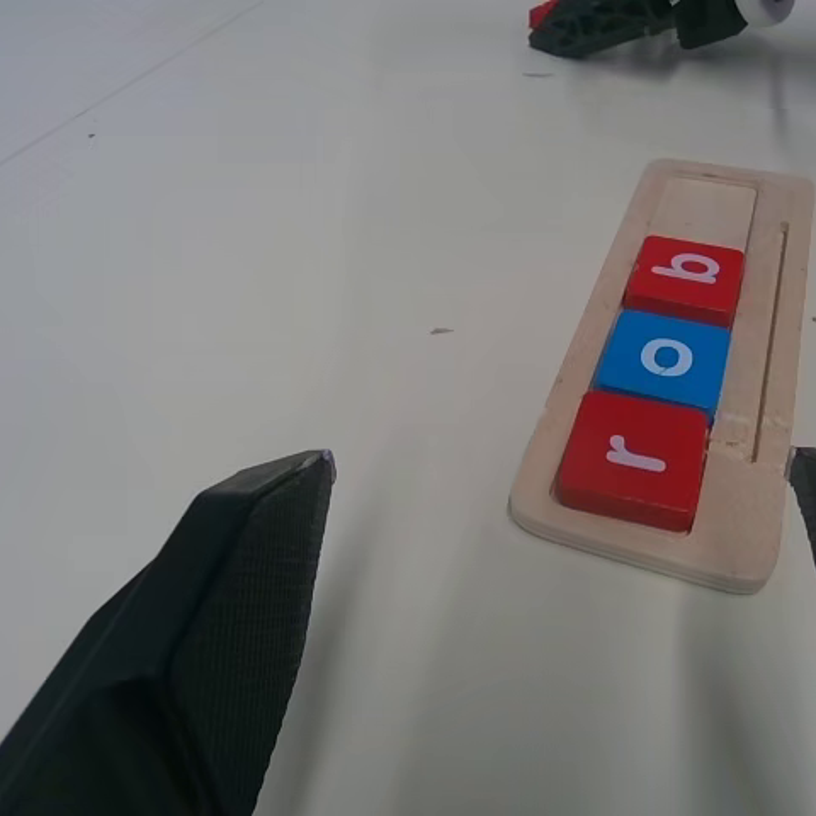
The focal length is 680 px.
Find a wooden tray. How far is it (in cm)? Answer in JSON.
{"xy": [779, 512], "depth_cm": 16.2}
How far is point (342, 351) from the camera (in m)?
0.211
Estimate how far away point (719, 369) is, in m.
0.181
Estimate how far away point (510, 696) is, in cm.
13.9
